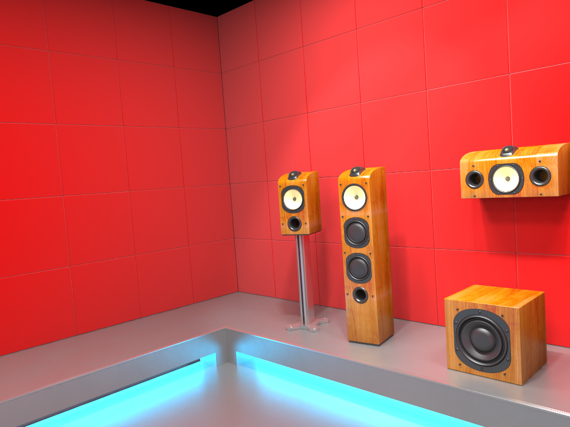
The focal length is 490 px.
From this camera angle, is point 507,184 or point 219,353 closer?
point 507,184

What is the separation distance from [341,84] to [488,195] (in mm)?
1396

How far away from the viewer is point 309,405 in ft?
8.96

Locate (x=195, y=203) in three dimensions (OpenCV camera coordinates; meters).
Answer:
(-0.77, -0.08, 4.25)

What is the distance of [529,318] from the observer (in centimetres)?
230

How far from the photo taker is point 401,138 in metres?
3.23

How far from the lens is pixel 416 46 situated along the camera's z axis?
3.09 meters

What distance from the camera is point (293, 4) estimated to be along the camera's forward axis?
12.4 feet

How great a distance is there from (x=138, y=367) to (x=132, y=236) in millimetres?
1168

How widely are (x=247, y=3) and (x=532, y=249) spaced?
2.93m

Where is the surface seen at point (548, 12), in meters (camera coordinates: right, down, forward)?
(1.37, -1.04, 2.56)

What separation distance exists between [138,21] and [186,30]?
44 cm

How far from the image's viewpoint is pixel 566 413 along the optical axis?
1.96 meters

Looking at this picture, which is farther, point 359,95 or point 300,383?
point 359,95

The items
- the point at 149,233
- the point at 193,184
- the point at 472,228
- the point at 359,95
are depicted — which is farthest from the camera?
the point at 193,184

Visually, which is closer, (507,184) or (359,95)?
(507,184)

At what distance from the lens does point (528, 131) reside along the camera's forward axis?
2681mm

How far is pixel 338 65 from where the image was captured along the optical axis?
353 centimetres

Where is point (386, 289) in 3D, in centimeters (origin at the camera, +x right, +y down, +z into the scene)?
(61, 46, 297)

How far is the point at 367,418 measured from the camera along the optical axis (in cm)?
254

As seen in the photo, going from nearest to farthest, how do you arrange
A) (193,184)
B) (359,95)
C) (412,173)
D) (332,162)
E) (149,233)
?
(412,173)
(359,95)
(332,162)
(149,233)
(193,184)

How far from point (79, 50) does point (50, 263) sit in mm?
1527

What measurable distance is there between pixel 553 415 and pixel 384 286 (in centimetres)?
114
